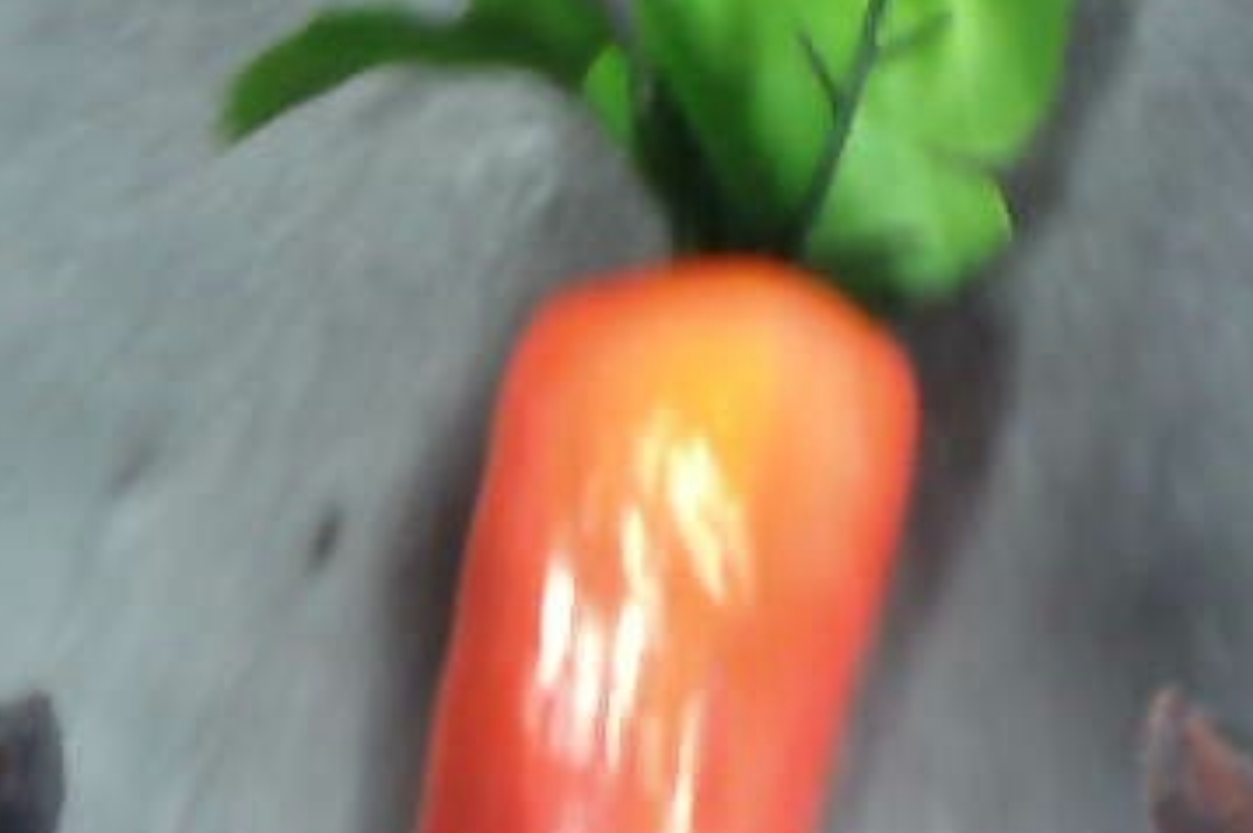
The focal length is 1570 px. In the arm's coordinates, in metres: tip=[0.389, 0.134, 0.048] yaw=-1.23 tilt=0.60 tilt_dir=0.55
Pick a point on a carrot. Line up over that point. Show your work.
Carrot: pixel (642, 719)
Where the gripper would land: (614, 737)
Offset right in the picture ≈ 0.003 m
Offset up in the picture ≈ 0.001 m
Picture right, in the arm's axes = (cos(yaw), sin(yaw)) = (cos(-1.23), sin(-1.23)) = (0.334, -0.942)
Picture up, in the arm's axes = (-sin(yaw), cos(yaw)) = (0.942, 0.334)
Move = offset right × picture right + offset up × picture up = 0.003 × (0.334, -0.942) + 0.001 × (0.942, 0.334) = (0.002, -0.002) m
Goal = tip + move = (0.389, 0.134) + (0.002, -0.002) = (0.391, 0.132) m
Distance to move = √(0.002² + (-0.002)²) = 0.003 m
Already lined up (within 0.02 m)? 0.003 < 0.02, so yes
